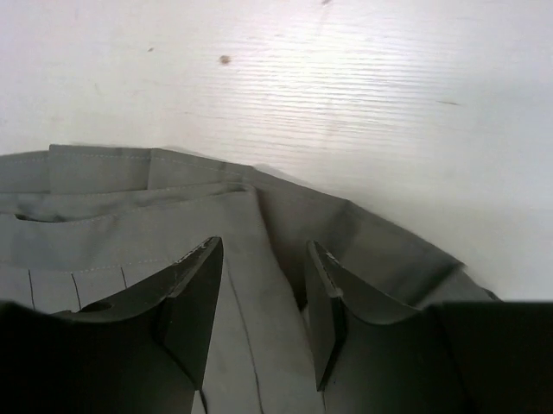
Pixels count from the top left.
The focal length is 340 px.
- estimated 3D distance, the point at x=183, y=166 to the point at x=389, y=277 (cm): 16.0
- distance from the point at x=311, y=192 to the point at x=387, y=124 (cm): 6.5
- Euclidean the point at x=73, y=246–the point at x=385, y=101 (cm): 24.3
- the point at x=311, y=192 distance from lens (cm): 22.3
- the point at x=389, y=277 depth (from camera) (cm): 21.9
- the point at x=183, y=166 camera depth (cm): 24.1
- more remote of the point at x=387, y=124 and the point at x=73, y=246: point at x=73, y=246
